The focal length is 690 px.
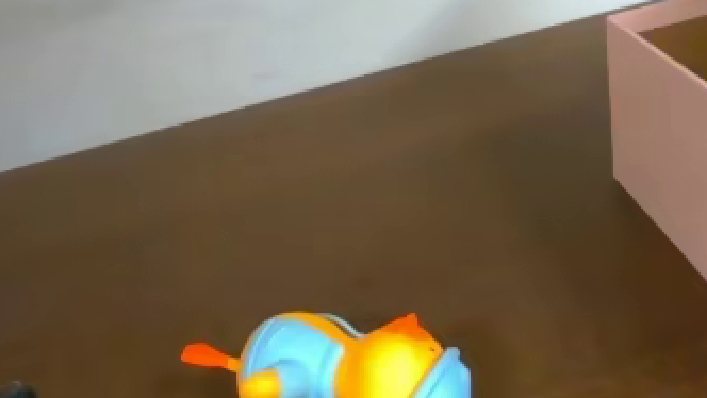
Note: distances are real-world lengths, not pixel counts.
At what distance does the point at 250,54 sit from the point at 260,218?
20.2 centimetres

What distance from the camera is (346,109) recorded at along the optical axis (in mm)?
576

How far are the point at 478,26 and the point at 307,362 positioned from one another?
16.63 inches

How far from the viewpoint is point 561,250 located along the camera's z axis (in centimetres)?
36.6

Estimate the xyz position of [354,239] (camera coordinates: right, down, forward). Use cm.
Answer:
(0.1, 2.4, 42.1)

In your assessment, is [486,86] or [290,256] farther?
[486,86]

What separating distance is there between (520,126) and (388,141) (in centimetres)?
9.7

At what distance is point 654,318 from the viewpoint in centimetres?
31.1

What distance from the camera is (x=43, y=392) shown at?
14.90 inches

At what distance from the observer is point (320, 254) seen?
0.418 meters

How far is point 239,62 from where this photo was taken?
0.614 meters

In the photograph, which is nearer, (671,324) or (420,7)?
(671,324)

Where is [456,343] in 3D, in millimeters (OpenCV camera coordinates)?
(50, 69, 331)

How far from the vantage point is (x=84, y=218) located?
0.534 meters

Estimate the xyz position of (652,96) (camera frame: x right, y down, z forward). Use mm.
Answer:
(144, -49, 324)

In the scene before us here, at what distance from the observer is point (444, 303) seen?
0.355 meters

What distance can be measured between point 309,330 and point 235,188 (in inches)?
9.52

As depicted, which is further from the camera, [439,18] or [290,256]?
[439,18]

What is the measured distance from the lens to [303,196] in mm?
476

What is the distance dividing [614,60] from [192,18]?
37.0 cm

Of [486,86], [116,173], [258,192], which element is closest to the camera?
[258,192]

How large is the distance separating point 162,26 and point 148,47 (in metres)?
0.024

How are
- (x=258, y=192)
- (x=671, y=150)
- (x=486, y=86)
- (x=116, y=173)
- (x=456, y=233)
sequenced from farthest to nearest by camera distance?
(x=116, y=173) > (x=486, y=86) > (x=258, y=192) > (x=456, y=233) > (x=671, y=150)
